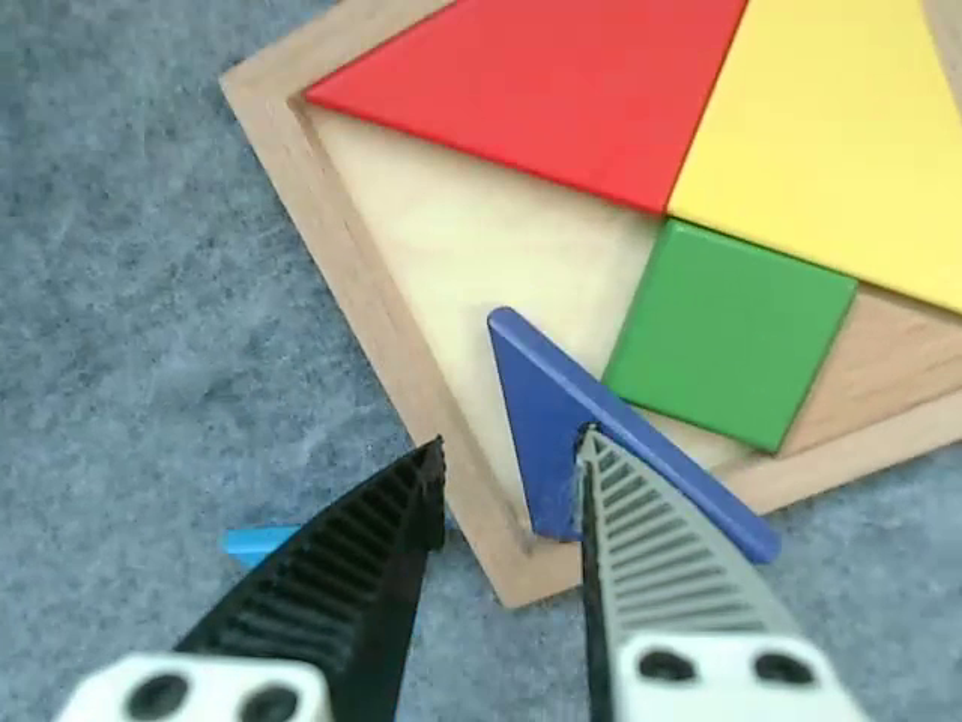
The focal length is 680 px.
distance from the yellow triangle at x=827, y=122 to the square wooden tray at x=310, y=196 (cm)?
9.1 centimetres or so.

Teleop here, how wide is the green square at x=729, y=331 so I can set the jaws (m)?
My estimate is 0.035 metres.

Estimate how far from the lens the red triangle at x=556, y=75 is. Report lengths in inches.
4.6 inches from the camera.

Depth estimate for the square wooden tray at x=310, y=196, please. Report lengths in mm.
Somewhere near 127 millimetres.

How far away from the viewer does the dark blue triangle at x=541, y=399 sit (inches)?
About 5.1 inches.

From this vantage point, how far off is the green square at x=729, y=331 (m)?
I'd estimate 0.124 metres.

